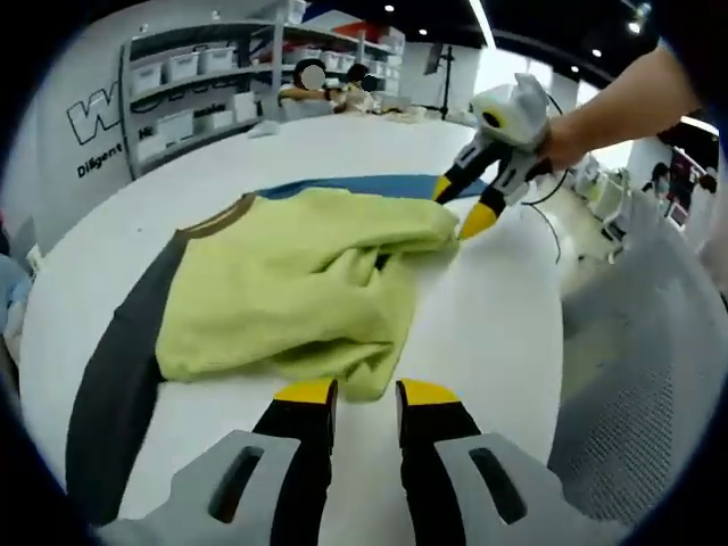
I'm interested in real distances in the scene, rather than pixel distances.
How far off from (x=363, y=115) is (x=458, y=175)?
4.386ft

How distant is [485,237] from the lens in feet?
0.940

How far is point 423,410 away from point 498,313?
149 mm

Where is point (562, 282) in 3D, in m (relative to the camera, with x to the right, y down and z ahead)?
(0.241, 0.013, 0.230)

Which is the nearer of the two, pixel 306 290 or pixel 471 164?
pixel 306 290

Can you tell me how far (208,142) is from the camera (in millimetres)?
1833

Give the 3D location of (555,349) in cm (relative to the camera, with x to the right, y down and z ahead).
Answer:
(16.9, 7.0, 16.2)

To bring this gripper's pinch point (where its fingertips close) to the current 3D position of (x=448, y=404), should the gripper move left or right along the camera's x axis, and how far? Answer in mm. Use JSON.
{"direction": "right", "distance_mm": 34}

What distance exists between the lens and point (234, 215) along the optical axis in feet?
0.938

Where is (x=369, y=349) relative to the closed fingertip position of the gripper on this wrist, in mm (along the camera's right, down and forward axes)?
(2, -1, 24)

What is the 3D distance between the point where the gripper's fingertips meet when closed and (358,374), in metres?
0.019

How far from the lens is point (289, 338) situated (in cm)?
13.3

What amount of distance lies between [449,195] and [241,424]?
307 mm

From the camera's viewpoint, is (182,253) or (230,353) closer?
(230,353)

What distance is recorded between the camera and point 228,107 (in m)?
1.638

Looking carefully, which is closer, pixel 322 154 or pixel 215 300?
pixel 215 300

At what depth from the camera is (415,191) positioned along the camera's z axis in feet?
1.223

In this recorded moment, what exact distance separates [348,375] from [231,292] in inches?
4.98

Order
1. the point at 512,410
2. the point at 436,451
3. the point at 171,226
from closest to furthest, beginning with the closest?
the point at 436,451
the point at 512,410
the point at 171,226

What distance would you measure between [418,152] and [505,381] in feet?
1.945

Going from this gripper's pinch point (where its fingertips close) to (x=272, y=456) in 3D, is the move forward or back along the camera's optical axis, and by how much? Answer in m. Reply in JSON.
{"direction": "back", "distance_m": 0.075}

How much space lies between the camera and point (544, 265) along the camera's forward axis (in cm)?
25.1

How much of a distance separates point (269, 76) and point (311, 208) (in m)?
3.011

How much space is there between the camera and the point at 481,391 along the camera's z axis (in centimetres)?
14.0

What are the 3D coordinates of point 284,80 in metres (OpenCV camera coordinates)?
(-1.092, -2.486, 2.254)

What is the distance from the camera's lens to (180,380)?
0.126m

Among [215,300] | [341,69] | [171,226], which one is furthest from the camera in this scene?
[341,69]
